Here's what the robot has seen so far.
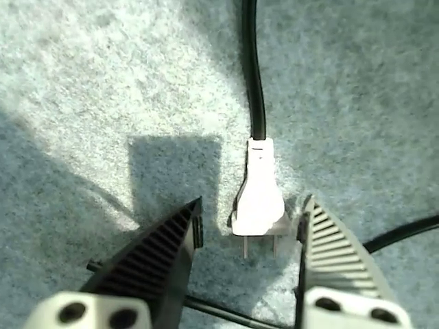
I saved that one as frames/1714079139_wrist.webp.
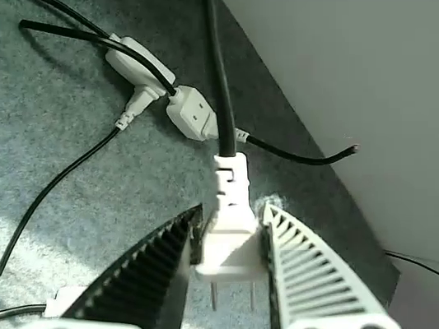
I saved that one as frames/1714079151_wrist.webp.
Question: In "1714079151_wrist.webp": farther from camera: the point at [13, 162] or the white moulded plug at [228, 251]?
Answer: The more distant is the point at [13, 162].

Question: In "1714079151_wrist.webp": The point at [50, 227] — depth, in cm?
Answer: About 26.8 cm from the camera.

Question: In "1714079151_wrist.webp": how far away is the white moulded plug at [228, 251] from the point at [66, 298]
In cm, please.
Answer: roughly 20.9 cm

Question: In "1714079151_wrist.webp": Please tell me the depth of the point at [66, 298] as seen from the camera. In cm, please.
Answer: 27.7 cm or so.

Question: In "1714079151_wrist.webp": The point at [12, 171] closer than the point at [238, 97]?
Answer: yes

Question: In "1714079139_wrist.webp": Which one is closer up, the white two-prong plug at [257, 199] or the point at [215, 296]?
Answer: The white two-prong plug at [257, 199], I think.

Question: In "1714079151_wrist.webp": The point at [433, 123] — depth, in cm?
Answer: Around 37.0 cm.

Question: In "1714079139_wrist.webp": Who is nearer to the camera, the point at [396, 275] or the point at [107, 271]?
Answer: Looks like the point at [107, 271].

